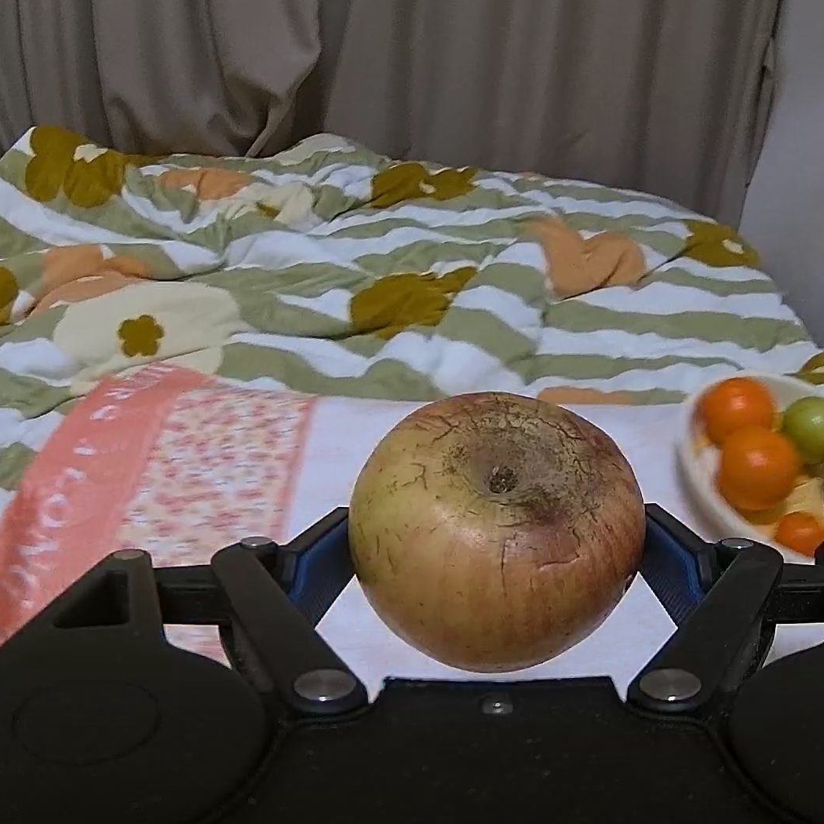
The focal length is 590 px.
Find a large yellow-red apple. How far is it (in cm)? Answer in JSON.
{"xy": [496, 527], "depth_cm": 11.1}
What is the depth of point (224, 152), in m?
1.252
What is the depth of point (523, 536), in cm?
11.1
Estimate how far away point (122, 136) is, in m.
1.134
